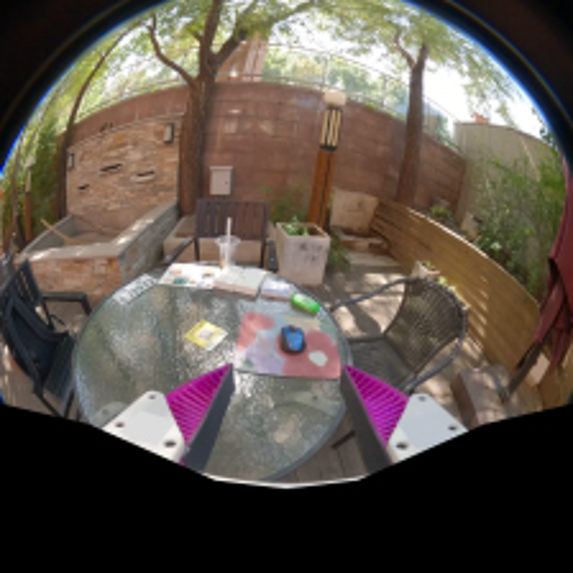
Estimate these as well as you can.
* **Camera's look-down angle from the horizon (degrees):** 32 deg
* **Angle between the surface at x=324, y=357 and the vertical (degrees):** 90 deg
